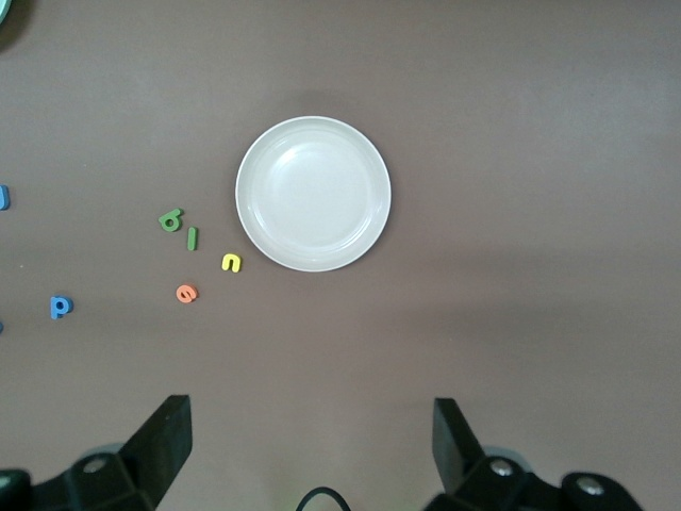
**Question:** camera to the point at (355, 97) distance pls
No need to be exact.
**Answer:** 53 centimeters

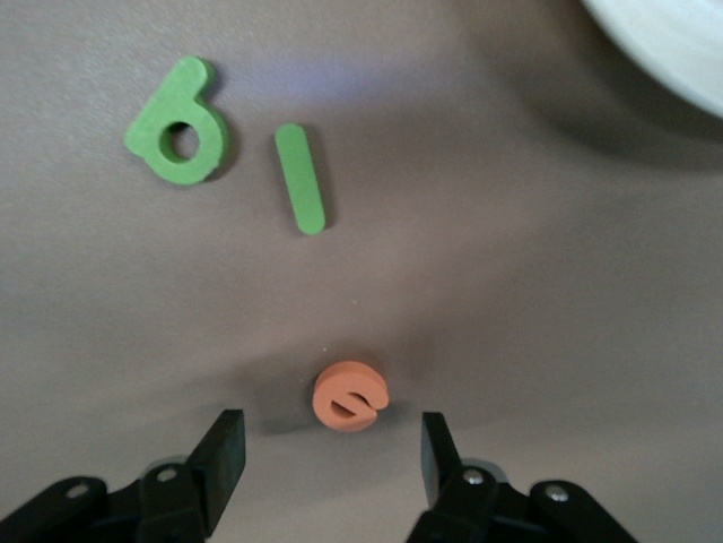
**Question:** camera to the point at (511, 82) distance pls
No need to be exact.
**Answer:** 13 centimeters

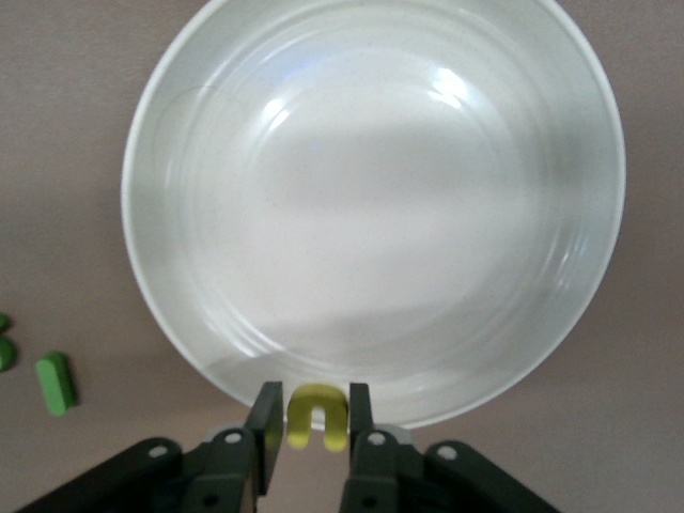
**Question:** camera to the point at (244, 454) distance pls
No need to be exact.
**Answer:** 11 centimeters

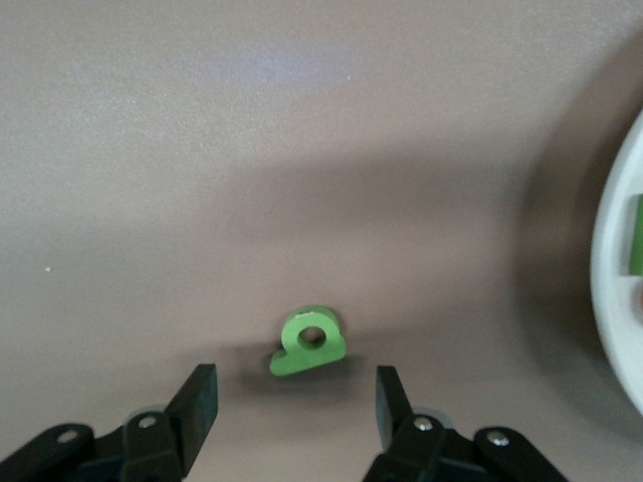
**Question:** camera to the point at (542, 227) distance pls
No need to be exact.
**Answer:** 15 centimeters

